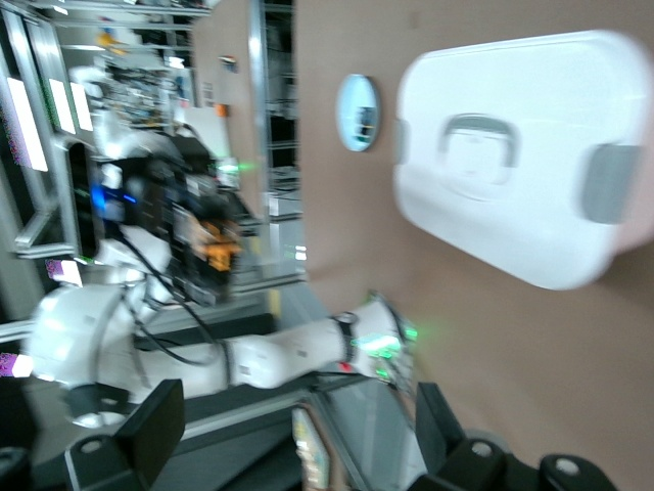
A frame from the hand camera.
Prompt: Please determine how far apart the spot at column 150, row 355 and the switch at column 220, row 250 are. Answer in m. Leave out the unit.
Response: 0.397

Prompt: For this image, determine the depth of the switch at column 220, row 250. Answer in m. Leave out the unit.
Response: 0.357

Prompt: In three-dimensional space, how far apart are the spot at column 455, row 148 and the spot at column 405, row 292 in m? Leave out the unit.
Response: 0.503

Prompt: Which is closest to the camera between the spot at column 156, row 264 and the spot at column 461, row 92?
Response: spot at column 156, row 264

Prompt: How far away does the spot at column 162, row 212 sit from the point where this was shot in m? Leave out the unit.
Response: 0.375

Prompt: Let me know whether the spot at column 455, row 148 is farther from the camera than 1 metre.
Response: No.

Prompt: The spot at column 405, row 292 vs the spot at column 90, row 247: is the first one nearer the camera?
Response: No.

